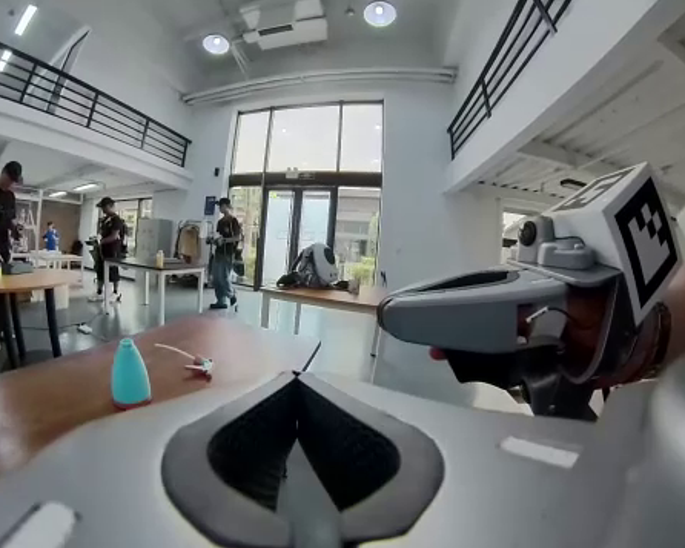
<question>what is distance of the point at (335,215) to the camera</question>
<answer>451.6 centimetres</answer>
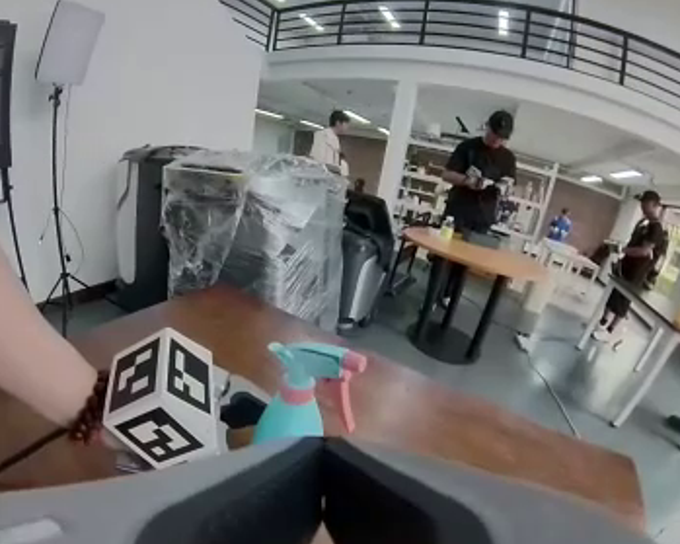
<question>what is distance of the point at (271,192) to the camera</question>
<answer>85.2 centimetres</answer>
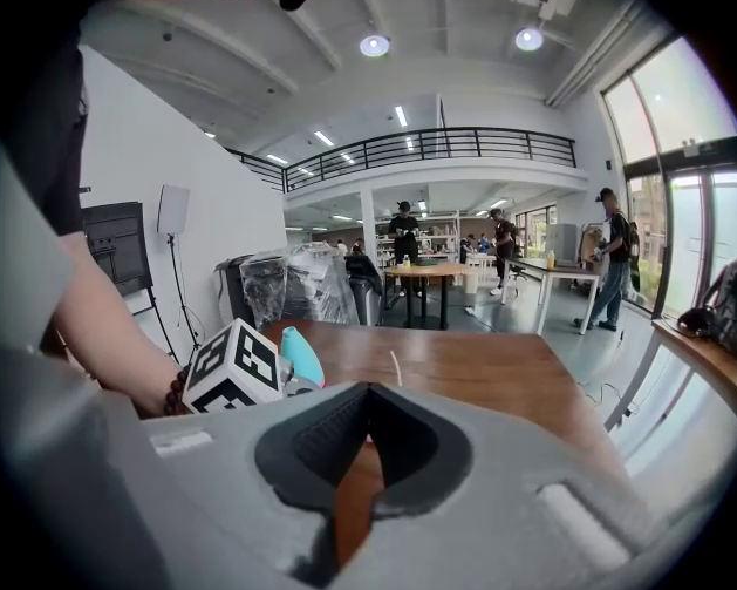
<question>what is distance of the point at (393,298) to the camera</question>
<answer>265.3 centimetres</answer>
